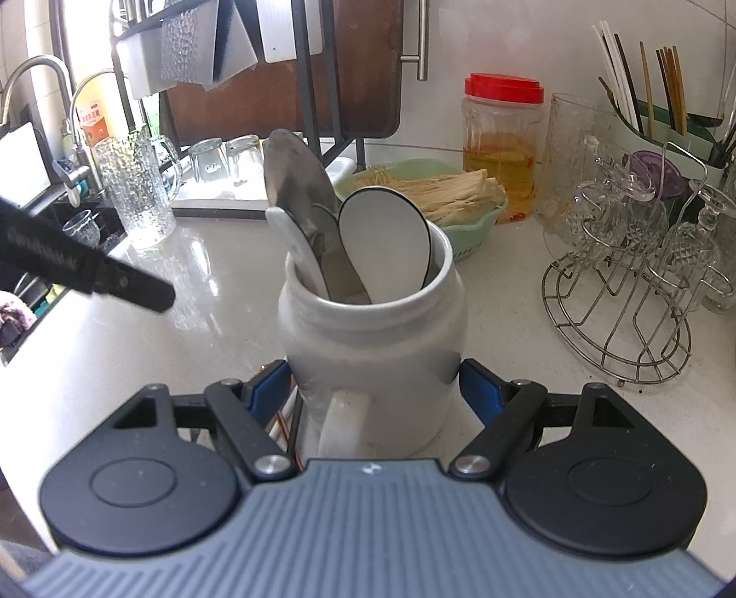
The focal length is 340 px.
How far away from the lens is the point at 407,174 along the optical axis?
36.2 centimetres

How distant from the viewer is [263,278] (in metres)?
0.33

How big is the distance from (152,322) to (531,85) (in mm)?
458

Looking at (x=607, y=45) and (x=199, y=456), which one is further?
(x=607, y=45)

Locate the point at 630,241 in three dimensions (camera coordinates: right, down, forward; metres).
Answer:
(0.224, -0.036, 0.233)

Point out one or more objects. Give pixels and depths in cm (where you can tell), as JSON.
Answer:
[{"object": "chopstick holder", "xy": [658, 125]}, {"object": "red-lidded jar", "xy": [502, 143], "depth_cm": 32.9}, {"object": "white handled jar", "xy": [368, 331], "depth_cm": 10.4}, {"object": "metal spatula", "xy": [295, 175], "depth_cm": 12.2}, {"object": "glass pitcher", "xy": [136, 189]}, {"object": "sink", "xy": [46, 221]}]

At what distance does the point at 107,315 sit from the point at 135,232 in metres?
0.14

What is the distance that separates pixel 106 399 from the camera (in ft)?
0.70

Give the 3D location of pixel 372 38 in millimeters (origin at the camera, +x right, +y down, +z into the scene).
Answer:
(-1, -287, 326)

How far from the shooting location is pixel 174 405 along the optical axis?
77mm

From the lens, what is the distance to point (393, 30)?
316 millimetres

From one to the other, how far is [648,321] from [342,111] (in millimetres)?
409

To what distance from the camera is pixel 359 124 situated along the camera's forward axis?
0.38 metres

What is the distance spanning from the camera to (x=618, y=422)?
2.57 inches

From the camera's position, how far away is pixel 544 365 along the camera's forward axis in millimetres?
229

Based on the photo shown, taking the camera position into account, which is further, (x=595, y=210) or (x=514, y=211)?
(x=514, y=211)

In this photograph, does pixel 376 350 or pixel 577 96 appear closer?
pixel 376 350

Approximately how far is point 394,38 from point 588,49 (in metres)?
0.25
